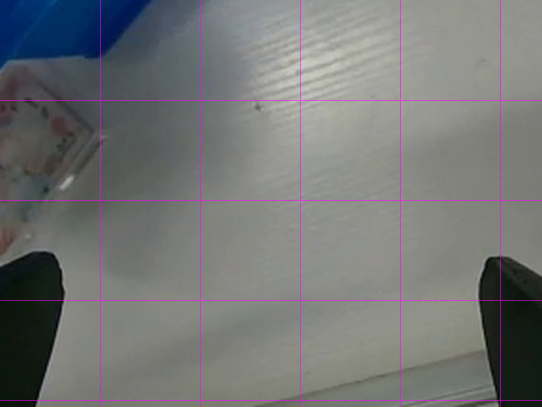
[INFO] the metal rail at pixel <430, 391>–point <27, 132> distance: 0.228m
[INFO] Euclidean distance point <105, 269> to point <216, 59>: 0.122m
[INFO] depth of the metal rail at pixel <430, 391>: 0.337m
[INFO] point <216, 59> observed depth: 0.336m
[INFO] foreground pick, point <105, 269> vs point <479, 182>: Point <479, 182>
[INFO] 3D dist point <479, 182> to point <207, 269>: 0.135m
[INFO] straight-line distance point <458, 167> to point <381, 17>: 0.072m
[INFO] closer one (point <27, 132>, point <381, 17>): Point <381, 17>
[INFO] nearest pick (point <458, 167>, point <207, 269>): Point <458, 167>
